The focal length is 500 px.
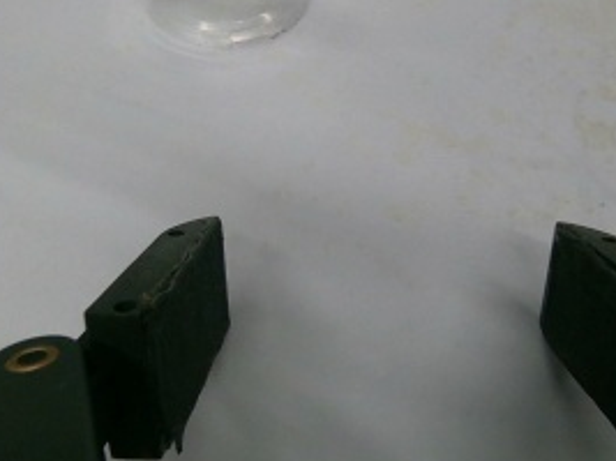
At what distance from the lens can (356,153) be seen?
12.7cm

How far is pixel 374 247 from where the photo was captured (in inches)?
4.48

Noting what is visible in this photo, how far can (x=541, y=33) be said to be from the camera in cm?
14.7

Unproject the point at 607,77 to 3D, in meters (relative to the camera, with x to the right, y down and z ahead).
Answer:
(0.086, -0.044, 0.138)

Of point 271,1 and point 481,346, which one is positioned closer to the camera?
point 481,346

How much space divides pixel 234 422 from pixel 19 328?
0.050 metres

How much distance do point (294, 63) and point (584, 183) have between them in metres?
0.084

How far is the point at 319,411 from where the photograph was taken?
97 millimetres

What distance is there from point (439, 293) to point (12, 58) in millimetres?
134

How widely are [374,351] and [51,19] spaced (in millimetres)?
137

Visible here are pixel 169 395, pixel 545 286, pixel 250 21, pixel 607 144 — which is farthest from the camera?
pixel 250 21

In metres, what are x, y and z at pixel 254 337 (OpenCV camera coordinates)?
(-0.011, 0.022, 0.105)

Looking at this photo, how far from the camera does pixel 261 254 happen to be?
0.374ft

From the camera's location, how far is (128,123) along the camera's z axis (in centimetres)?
13.5

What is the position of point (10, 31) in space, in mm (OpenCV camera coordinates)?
(-87, -58, 153)

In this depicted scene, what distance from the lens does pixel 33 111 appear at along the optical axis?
137mm

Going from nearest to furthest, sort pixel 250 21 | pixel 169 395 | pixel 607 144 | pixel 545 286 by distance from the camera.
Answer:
pixel 169 395 → pixel 545 286 → pixel 607 144 → pixel 250 21

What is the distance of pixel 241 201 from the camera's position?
0.399 ft

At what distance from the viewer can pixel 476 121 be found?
0.431 feet

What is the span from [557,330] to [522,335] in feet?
0.042

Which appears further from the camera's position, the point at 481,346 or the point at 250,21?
the point at 250,21

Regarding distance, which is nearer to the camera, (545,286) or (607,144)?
(545,286)
